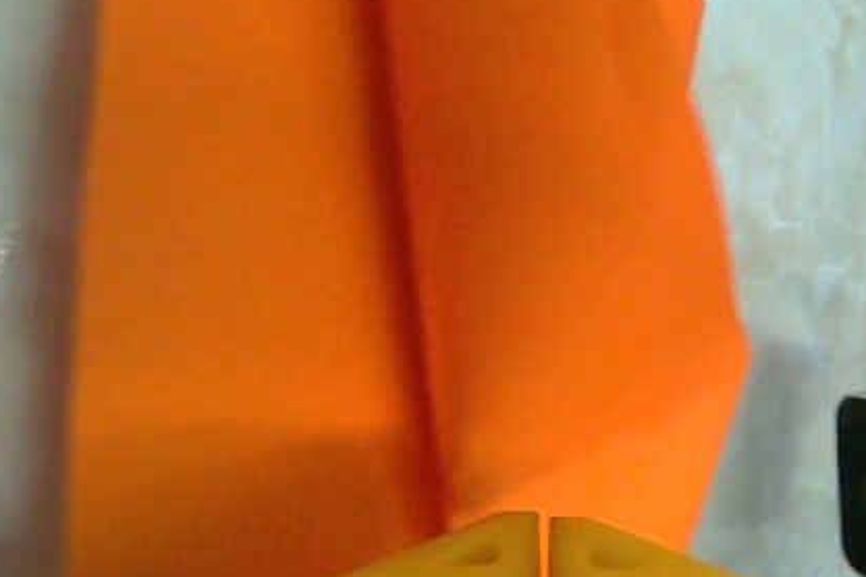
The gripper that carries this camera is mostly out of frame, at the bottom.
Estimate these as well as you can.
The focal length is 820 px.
Operator: Left or right: which way must the jaws travel to line up with the orange paper seen at column 408, row 283?
Robot: Left
Operator: How far up or down in the gripper frame must the TCP shift to be aligned with the orange paper seen at column 408, row 283?
Robot: Up 2.7 centimeters
Operator: Give the along-axis distance from the fingertip plane to the orange paper seen at column 408, row 283.
Robot: Approx. 1.6 centimeters
